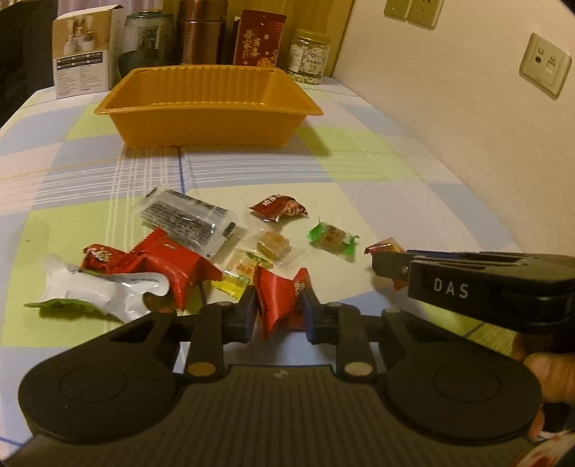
Prompt: Say which is more distant from the camera: the red wrapped candy located at (279, 299) or the surface at (165, 73).
Response: the surface at (165, 73)

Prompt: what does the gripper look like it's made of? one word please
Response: plastic

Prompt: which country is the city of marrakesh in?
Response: marrakesh is in morocco.

Prompt: Estimate how far from the lens the surface at (199, 55) is. Round it.
Response: 47 centimetres

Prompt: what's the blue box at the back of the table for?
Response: the box at the back of the table is actually orange-yellow, not blue, and it's not clear what it's for.

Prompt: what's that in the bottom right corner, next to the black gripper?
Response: part of a person's hand

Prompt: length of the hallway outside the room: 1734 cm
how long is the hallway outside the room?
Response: the hallway outside the room is 1734 cm long.

Prompt: depth from camera for the surface at (169, 90)
Round it.
Response: 39 centimetres

